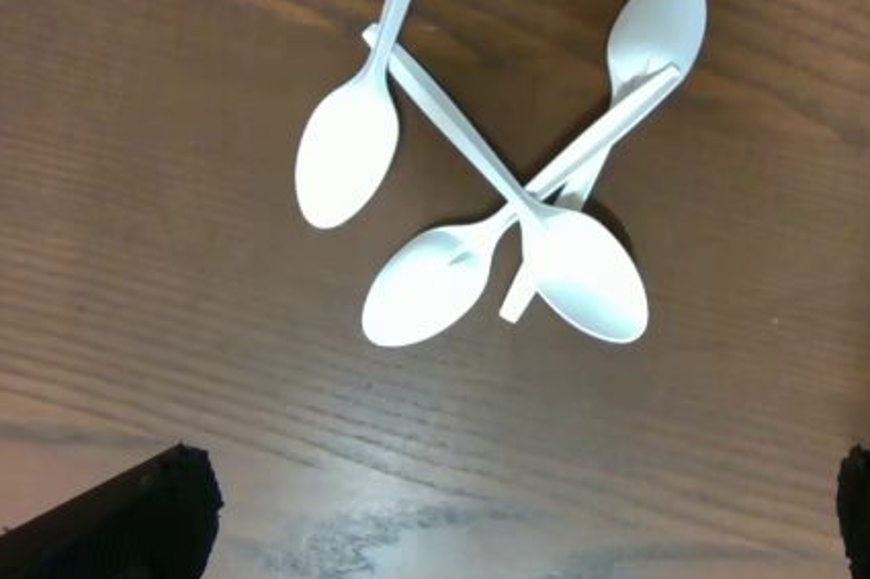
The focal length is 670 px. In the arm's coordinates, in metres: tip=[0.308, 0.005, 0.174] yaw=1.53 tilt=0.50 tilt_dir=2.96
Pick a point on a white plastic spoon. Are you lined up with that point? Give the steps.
White plastic spoon: at (426, 289)
Where the gripper would land: (482, 346)
Offset right in the picture ≈ -0.023 m
Offset up in the picture ≈ 0.024 m
Picture right, in the arm's axes = (cos(yaw), sin(yaw)) = (cos(1.53), sin(1.53)) = (0.041, 0.999)
Picture up, in the arm's axes = (-sin(yaw), cos(yaw)) = (-0.999, 0.041)
Move = offset right × picture right + offset up × picture up = -0.023 × (0.041, 0.999) + 0.024 × (-0.999, 0.041) = (-0.025, -0.022) m
Target = tip + move = (0.308, 0.005) + (-0.025, -0.022) = (0.283, -0.017) m
Length of the move = √((-0.025)² + (-0.022)²) = 0.033 m
Lined up (within 0.02 m)? 0.033 ≥ 0.02, so no
